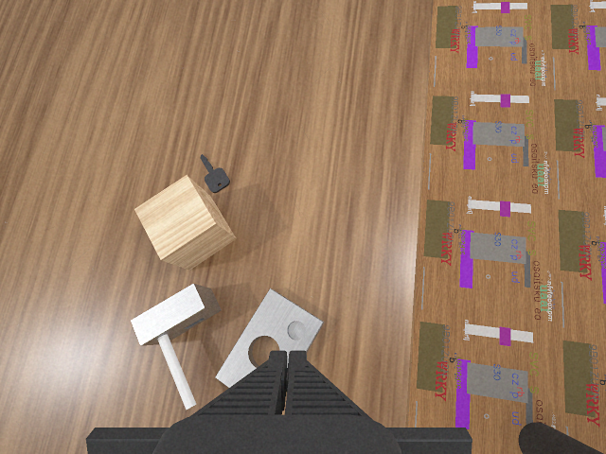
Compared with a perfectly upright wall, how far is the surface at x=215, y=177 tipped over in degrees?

Roughly 90°

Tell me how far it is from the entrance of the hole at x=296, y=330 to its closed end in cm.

Roughly 0.6 cm

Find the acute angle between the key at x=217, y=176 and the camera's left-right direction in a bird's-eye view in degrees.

Roughly 58°

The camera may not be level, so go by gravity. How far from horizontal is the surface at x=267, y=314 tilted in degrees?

Roughly 0°

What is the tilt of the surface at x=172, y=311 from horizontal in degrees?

Roughly 0°

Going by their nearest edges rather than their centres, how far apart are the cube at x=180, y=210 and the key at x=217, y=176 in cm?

Roughly 0.4 cm

